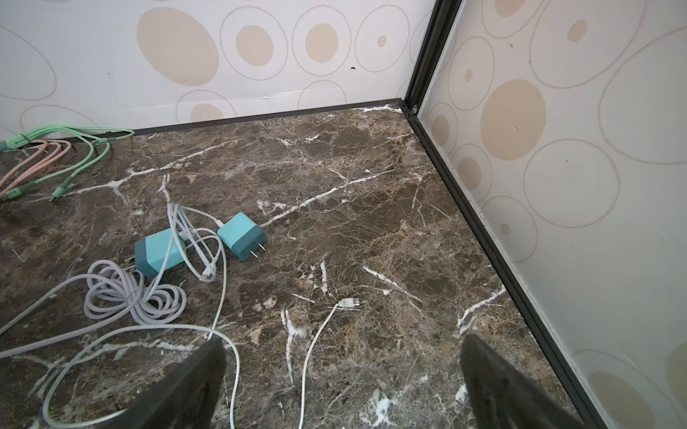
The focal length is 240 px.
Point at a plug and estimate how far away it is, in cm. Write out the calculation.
Location: (242, 236)
Edge pixels: (228, 221), (256, 250)
Size in pixels = sqrt((256 - 228)^2 + (250 - 221)^2) = 40 px
Actual size: about 5.1 cm
Depth = focal length * actual size / size in pixels = 240 * 5.1 / 40 = 30.6 cm
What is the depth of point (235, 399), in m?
0.242
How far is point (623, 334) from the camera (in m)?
0.269
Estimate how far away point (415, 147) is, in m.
0.442
